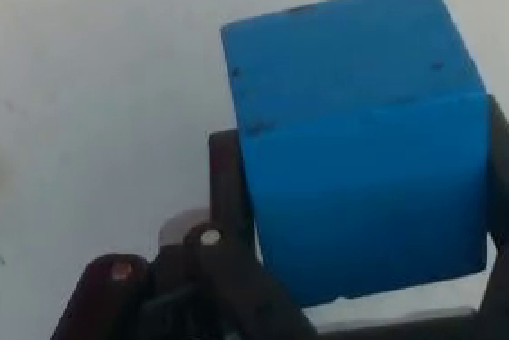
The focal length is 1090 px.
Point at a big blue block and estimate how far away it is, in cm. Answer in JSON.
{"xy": [337, 225], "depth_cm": 20.7}
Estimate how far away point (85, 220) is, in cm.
45.2
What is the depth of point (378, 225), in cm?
20.7
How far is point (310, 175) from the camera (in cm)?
20.0
